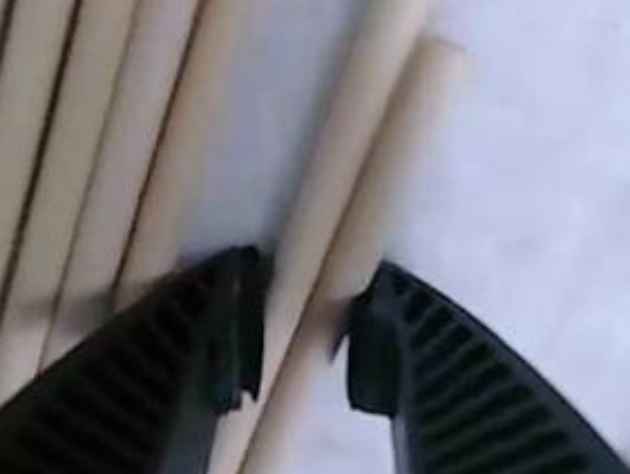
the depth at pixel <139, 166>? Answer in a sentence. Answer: I'd estimate 120 millimetres.
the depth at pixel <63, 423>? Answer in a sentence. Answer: I'd estimate 100 millimetres.
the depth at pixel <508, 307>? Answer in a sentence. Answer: I'd estimate 134 millimetres.
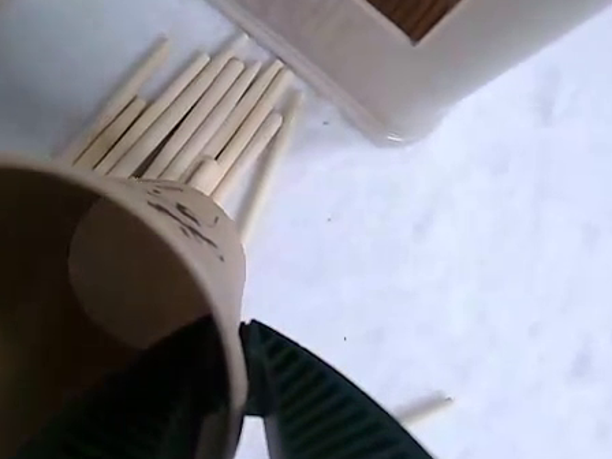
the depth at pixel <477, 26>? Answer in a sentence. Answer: I'd estimate 147 millimetres.
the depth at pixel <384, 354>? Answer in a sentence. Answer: I'd estimate 212 millimetres.
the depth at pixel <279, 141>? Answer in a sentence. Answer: I'd estimate 212 millimetres.
